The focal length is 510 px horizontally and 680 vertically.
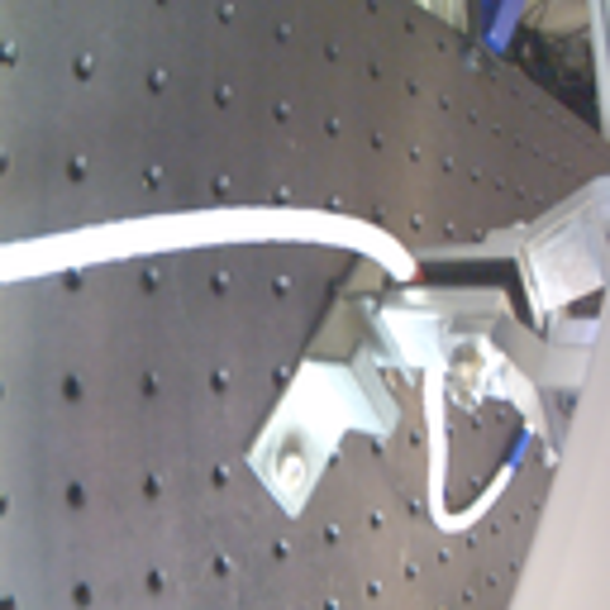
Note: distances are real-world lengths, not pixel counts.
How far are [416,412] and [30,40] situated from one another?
19.6 centimetres

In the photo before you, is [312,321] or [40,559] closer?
[40,559]

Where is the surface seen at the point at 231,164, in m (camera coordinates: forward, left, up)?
(0.176, 0.025, 0.038)

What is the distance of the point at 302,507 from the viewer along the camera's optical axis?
0.192 m

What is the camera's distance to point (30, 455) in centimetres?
13.4

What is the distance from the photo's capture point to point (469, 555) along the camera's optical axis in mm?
260

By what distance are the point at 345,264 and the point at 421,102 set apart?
0.081 metres

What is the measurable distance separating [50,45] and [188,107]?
0.162 ft

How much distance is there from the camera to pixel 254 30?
182mm

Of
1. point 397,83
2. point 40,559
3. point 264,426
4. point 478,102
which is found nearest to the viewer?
point 40,559

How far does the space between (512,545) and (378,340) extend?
0.557 feet

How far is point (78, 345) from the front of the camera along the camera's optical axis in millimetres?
144

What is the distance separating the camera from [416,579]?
233 millimetres

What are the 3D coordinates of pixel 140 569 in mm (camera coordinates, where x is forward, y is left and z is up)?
(153, 53, -64)

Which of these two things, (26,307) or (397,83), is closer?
(26,307)

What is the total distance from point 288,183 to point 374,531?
0.118 metres

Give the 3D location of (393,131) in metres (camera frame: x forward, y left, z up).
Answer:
(0.225, -0.042, 0.061)

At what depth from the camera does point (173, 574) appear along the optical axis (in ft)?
0.527

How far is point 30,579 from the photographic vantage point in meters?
0.132

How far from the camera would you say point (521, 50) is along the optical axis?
1.572m

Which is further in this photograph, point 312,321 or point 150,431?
point 312,321

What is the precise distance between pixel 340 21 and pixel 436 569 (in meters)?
0.204

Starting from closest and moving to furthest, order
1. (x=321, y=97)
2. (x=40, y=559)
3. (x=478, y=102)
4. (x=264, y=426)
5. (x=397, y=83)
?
(x=40, y=559) < (x=264, y=426) < (x=321, y=97) < (x=397, y=83) < (x=478, y=102)
